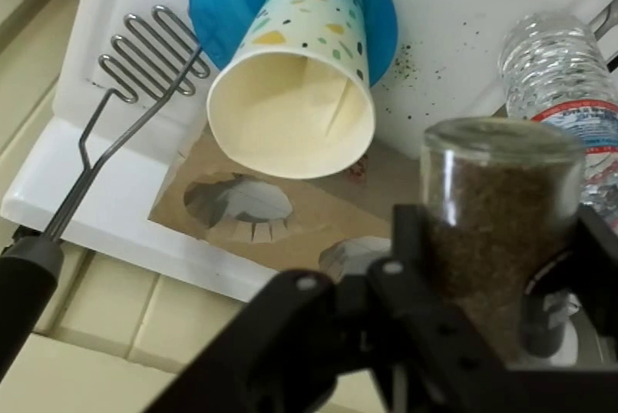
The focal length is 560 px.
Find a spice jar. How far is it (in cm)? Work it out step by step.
Position in the image: (502, 164)
Edges: (427, 230), (563, 247)
Apparent span = √((563 - 427)² + (247 - 230)²) = 137 px
Physical span ≈ 3.4 cm
Distance from the camera = focal length × physical span / apparent span = 560 × 3.4 / 137 = 13.9 cm
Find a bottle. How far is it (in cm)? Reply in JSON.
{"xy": [553, 66], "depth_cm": 31.3}
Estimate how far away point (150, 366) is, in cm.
46.1
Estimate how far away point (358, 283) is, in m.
0.126
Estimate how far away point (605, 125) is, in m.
0.275
